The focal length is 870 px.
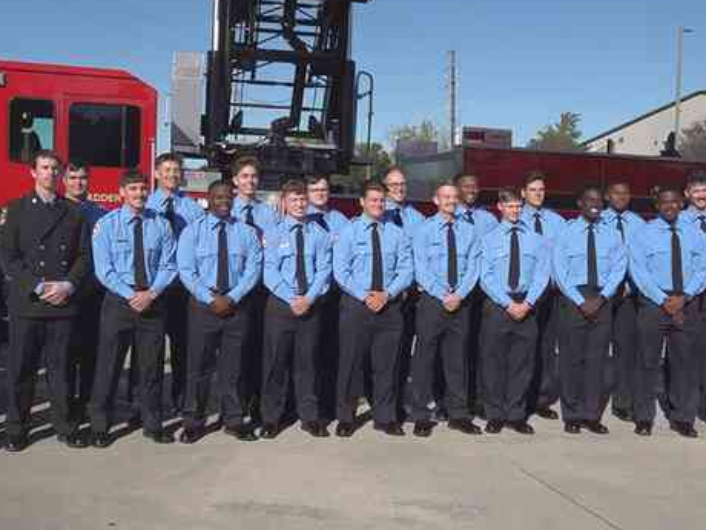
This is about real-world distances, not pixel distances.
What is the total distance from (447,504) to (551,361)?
272 cm

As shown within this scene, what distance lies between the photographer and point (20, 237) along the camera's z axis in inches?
222

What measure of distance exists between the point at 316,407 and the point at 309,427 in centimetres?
15

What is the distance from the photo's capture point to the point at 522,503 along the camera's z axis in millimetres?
4740

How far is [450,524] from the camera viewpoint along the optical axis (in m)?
4.38

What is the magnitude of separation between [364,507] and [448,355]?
199 cm

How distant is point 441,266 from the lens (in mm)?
6334

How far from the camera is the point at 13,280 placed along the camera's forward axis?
5.61 metres

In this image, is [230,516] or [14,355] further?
[14,355]

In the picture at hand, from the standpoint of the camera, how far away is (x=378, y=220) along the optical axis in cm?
634

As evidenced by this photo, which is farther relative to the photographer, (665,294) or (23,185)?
(23,185)

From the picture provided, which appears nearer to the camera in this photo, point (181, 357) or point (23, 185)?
point (181, 357)

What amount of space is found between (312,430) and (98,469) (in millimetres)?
1552

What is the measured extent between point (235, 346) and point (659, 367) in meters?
3.17

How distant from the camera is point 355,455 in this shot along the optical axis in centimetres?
563

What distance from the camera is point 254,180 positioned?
6.45 metres

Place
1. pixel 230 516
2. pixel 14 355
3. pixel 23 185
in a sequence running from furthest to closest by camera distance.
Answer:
pixel 23 185 → pixel 14 355 → pixel 230 516

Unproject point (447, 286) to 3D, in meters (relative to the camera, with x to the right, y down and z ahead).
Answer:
(0.68, 0.16, 6.31)

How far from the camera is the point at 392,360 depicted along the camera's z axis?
6.26m

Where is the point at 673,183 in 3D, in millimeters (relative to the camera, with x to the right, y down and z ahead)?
(3814, -969, 10365)

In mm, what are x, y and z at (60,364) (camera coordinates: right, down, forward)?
(-1914, 653, 5704)

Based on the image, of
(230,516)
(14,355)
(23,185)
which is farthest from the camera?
(23,185)

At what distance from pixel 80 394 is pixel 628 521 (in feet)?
12.7
